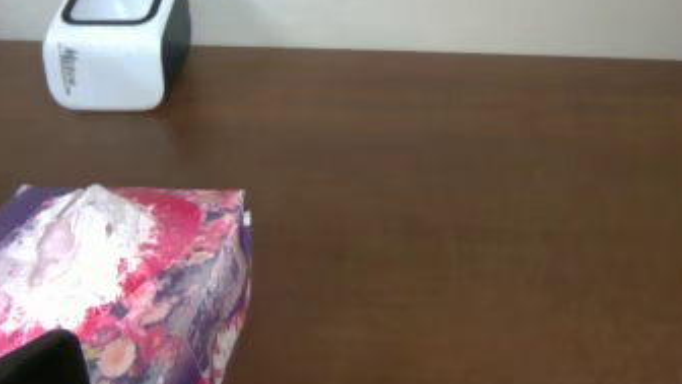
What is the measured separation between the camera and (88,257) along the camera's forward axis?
0.290 meters

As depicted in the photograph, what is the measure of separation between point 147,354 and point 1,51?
19.79 inches

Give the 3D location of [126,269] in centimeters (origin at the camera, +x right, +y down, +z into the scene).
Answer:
(-8.7, 3.1, 28.7)

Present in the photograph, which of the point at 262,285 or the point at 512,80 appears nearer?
the point at 262,285

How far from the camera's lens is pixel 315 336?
1.096ft

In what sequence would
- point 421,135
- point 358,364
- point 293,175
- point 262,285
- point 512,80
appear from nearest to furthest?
point 358,364 < point 262,285 < point 293,175 < point 421,135 < point 512,80

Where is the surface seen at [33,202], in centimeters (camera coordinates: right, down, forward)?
(-14.5, 0.4, 33.0)

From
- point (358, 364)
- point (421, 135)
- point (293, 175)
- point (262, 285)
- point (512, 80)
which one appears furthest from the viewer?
point (512, 80)

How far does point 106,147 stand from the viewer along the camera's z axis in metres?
0.493

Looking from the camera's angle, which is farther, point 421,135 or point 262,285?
point 421,135

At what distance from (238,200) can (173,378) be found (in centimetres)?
10.2

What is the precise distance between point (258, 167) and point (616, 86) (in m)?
0.316

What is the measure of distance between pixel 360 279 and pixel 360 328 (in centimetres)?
3.6

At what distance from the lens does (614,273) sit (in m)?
0.359

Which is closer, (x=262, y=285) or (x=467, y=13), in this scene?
(x=262, y=285)

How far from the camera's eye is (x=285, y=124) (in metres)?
0.512

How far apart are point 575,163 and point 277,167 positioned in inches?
8.22

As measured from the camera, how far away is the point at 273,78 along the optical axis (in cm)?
58.0

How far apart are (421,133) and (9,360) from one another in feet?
1.382

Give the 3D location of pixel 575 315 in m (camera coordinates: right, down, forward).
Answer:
(0.121, 0.063, 0.334)

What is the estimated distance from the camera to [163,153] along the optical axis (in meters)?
0.485

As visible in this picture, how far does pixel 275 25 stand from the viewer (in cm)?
62.7

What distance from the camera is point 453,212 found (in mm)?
412
